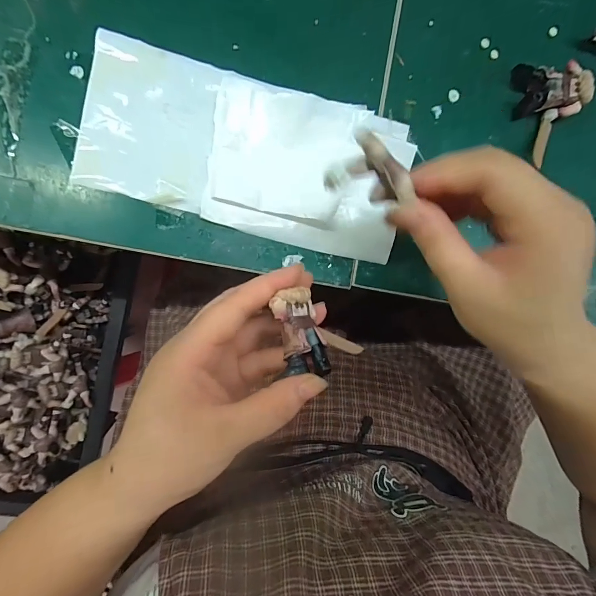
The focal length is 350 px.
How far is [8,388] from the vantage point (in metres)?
0.35

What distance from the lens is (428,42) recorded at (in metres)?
0.27

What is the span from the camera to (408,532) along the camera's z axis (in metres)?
0.21

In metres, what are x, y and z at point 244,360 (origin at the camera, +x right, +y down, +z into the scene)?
(-0.033, 0.039, 0.213)

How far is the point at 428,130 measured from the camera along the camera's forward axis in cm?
26.4

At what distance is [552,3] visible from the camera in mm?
281

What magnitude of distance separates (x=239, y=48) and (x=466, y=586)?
35.4 cm

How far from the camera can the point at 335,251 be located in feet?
0.83

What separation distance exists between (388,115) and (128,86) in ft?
0.58

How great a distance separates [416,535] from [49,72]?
36.9 centimetres

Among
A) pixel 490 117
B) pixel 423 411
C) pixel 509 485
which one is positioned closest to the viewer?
pixel 490 117

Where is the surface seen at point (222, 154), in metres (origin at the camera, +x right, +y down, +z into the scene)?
(-0.051, -0.095, 0.237)

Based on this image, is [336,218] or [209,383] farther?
[336,218]

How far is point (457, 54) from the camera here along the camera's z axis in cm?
26.9

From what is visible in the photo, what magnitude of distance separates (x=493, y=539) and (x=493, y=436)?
0.709 feet

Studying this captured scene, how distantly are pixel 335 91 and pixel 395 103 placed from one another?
4.6 centimetres

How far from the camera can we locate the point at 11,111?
222 mm

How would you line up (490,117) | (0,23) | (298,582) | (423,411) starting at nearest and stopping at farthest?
(298,582)
(0,23)
(490,117)
(423,411)

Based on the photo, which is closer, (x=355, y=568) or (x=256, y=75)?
(x=355, y=568)

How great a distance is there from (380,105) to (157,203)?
0.17 meters

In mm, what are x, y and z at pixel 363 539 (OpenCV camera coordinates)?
(40, 147, 204)

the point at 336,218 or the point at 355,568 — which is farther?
the point at 336,218

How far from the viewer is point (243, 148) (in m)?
0.24
